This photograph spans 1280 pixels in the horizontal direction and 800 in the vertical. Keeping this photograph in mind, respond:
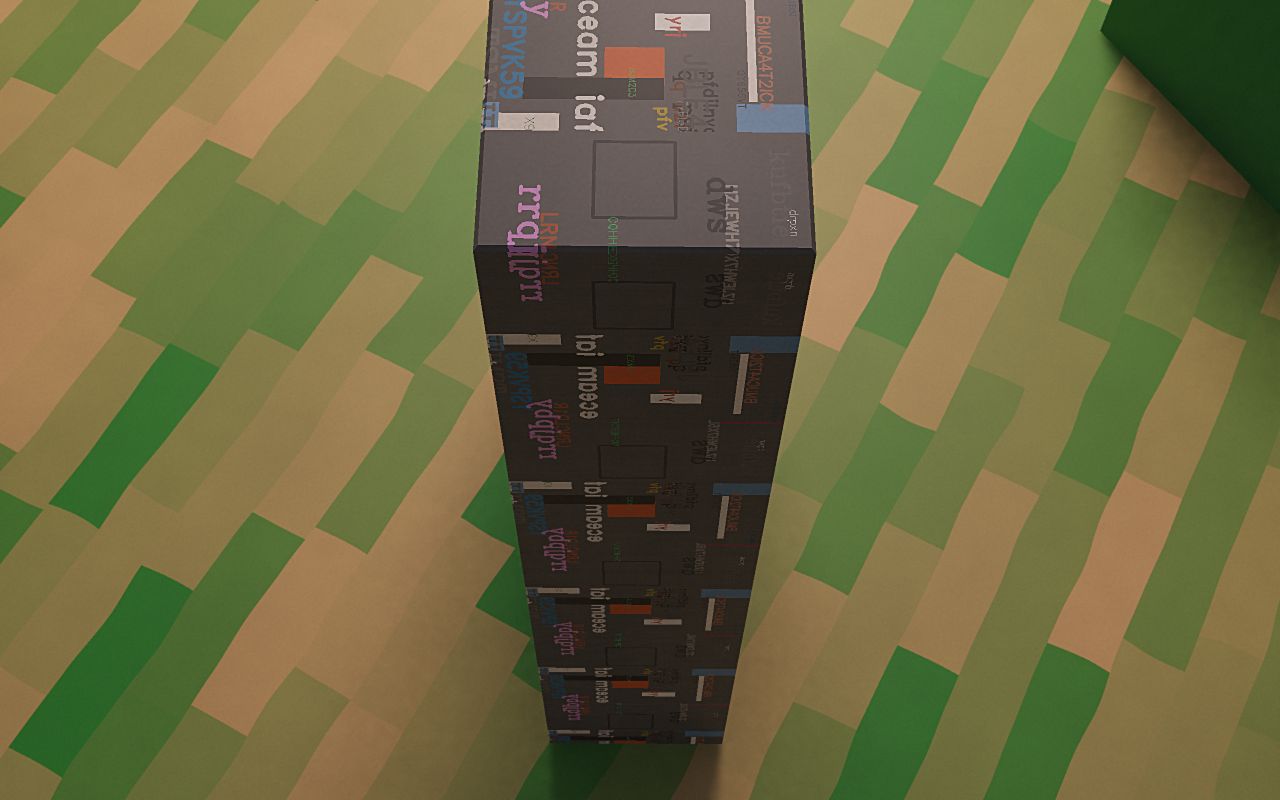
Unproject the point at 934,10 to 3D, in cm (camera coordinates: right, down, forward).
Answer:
(12.2, -16.1, 65.6)

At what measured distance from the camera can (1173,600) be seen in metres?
0.54

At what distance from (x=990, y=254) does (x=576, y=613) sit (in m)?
0.27

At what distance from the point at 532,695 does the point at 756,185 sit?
0.964ft

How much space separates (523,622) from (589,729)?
5.0 centimetres

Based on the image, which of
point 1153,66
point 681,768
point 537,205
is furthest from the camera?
point 1153,66

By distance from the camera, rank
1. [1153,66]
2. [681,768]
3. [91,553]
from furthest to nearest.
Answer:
[1153,66] > [91,553] > [681,768]

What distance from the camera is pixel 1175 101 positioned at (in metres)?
0.63

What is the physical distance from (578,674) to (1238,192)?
33.8 centimetres

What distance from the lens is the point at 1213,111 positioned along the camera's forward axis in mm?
614

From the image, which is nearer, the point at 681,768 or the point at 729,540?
the point at 729,540

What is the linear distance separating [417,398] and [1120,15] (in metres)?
0.32

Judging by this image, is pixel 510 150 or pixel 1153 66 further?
pixel 1153 66

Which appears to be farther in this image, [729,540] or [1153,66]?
[1153,66]

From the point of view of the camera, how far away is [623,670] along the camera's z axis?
445mm

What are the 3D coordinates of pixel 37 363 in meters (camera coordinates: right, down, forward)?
(-0.218, -0.013, 0.575)

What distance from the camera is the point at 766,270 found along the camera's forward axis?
0.26 metres

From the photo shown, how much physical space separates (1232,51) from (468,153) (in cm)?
29.0

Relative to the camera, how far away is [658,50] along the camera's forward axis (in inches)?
10.81

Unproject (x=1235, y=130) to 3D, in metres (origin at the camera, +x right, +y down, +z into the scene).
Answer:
(0.228, -0.103, 0.608)

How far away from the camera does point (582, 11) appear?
0.28 meters

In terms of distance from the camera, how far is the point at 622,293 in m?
0.27

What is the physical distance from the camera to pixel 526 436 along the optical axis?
1.033ft
